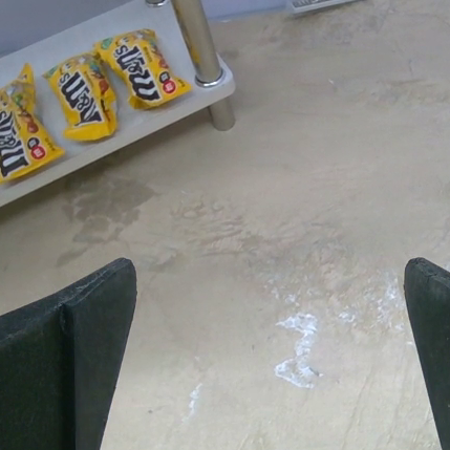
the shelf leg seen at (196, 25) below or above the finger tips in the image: above
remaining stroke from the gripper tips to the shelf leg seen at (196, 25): 29.1 centimetres
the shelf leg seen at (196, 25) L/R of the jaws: left
